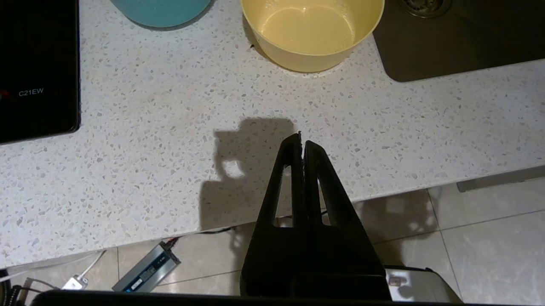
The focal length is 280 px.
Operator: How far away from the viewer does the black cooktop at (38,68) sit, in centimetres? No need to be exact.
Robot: The black cooktop at (38,68) sits about 29cm away.
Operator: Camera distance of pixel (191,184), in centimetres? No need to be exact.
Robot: 27cm.
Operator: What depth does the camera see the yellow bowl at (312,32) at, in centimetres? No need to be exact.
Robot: Roughly 30cm.
